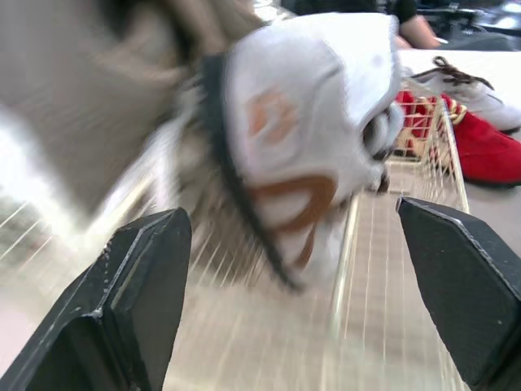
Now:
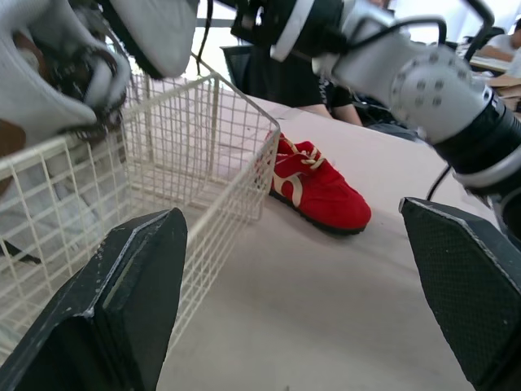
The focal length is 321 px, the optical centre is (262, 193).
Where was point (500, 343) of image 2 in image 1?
on the gripper
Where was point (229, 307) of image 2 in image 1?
hidden
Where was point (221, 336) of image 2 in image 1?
hidden
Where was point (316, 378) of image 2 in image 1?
out of view
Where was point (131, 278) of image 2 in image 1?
on the gripper
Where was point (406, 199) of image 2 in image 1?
on the gripper
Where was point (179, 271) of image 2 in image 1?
on the gripper
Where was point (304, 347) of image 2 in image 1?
out of view
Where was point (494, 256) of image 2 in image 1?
on the gripper
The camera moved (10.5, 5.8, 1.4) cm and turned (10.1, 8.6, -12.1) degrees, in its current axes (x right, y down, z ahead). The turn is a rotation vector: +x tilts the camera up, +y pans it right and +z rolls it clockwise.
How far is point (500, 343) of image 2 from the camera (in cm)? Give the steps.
In image 1: it moves with the camera, so can't triangulate
Depth ≈ 6.0 cm
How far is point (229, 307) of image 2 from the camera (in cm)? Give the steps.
In image 1: hidden, so can't triangulate
Depth ≈ 24.8 cm
